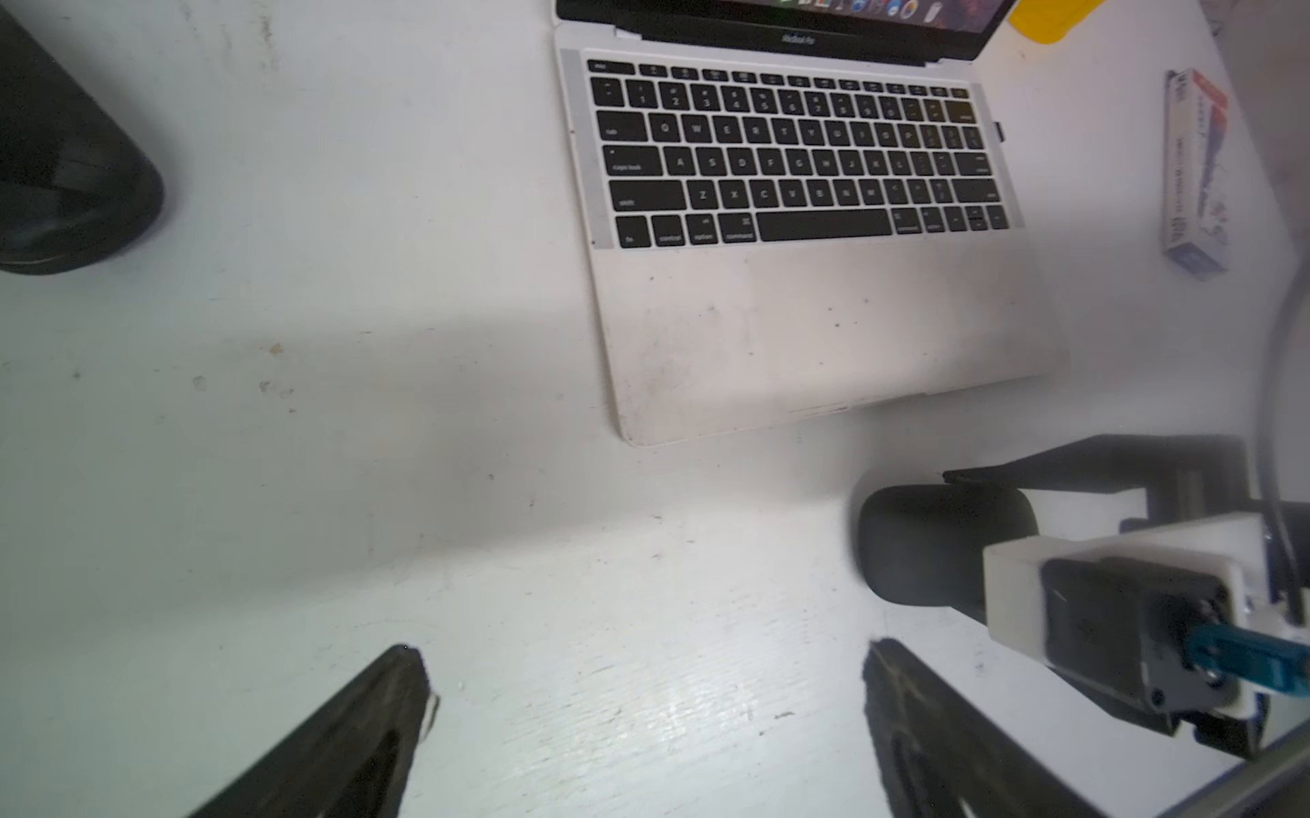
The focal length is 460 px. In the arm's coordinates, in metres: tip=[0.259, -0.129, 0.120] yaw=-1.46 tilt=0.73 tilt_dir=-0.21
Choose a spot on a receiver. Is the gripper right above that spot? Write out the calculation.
Receiver: pixel (1001, 131)
Spot straight below the gripper: (578, 584)
Offset right in the image: about 0.290 m
Offset up in the image: about 0.278 m
Image right, in the arm's axes = (cos(yaw), sin(yaw)) = (cos(-1.46), sin(-1.46)) = (0.111, -0.994)
Image up, in the arm's axes = (-sin(yaw), cos(yaw)) = (0.994, 0.111)
Move = offset right * image right + offset up * image up = 0.290 * (0.111, -0.994) + 0.278 * (0.994, 0.111) = (0.309, -0.257) m
Target = tip + move = (0.259, -0.129) + (0.309, -0.257) = (0.568, -0.386) m
Length of the move = sqrt(0.309^2 + (-0.257)^2) = 0.402 m
Lined up (within 0.02 m)? 0.402 >= 0.02, so no
